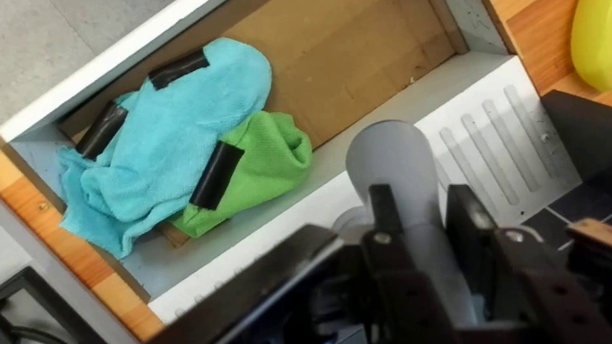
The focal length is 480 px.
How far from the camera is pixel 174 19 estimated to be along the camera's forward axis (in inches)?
12.70

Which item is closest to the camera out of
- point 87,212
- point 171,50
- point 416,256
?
point 416,256

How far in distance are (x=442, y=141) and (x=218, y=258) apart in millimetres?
186

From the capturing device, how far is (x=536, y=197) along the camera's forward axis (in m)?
0.351

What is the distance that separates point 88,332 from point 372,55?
310 mm

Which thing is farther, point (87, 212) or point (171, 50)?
point (171, 50)

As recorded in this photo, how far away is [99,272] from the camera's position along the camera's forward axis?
1.179 feet

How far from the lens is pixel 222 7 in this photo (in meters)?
0.397

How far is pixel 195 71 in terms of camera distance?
388mm

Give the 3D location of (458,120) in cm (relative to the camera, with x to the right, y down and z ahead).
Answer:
(10.9, -3.7, 33.3)

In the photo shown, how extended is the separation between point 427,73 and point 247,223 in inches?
8.23

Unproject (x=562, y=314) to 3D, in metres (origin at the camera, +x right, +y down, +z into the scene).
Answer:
(0.048, 0.027, 0.086)

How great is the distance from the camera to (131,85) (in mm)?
407

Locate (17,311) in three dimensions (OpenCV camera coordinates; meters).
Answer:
(-0.197, 0.095, 0.347)

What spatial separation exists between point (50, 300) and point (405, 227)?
283mm

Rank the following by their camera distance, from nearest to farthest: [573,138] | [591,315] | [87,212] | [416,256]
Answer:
[591,315] → [416,256] → [573,138] → [87,212]

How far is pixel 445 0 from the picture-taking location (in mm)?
392

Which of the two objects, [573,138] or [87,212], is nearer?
[573,138]

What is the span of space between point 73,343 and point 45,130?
16.0 centimetres

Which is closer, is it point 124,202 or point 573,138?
point 573,138

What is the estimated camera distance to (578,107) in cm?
29.5

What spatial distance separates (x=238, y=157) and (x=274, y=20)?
5.11 inches

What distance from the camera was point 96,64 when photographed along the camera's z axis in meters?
0.330
